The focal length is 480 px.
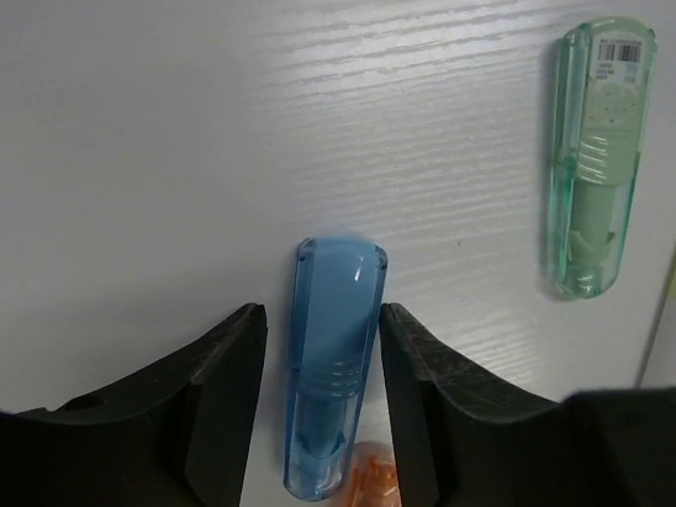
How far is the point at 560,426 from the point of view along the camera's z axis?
0.03 m

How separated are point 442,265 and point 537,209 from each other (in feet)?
0.12

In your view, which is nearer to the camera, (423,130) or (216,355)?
(216,355)

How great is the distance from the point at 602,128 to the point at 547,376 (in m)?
0.08

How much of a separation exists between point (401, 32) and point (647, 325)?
0.421 feet

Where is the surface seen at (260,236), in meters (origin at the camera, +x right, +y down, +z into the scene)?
(-0.023, -0.005, 0.146)

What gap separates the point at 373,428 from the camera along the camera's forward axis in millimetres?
158

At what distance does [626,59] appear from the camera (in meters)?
0.14

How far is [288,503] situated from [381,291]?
0.256 feet

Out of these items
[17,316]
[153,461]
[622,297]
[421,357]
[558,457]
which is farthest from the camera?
[622,297]

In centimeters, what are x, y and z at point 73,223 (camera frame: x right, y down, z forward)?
(-7.7, -0.9, 13.9)

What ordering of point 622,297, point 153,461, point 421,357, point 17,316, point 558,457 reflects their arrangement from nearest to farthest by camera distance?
point 558,457
point 153,461
point 421,357
point 17,316
point 622,297

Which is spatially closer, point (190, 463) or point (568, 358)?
point (190, 463)

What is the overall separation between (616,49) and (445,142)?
0.181ft

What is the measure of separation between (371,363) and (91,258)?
0.09 metres

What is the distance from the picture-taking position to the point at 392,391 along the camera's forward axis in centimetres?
10.6

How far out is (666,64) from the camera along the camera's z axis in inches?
6.11

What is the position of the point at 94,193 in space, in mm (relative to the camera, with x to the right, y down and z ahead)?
(-70, -17, 139)

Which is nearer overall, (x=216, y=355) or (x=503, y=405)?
(x=503, y=405)

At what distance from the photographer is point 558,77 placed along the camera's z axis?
5.86 inches

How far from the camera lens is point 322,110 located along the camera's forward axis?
14.4 centimetres

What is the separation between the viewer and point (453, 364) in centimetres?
9.3

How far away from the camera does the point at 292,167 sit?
14.5cm
